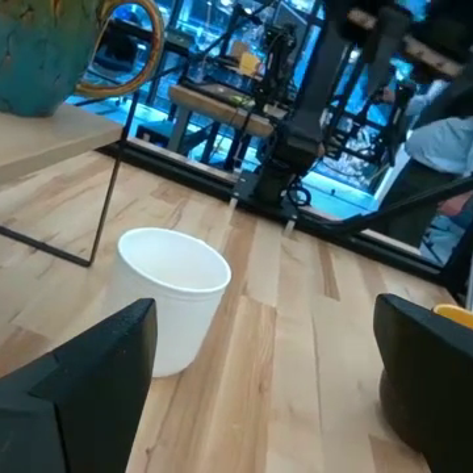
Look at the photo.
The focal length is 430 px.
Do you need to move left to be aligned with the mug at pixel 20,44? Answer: yes
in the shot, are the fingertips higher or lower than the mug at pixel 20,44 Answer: lower
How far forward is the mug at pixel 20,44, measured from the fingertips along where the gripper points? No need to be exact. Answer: about 7 inches
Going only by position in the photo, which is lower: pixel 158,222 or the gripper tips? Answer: the gripper tips
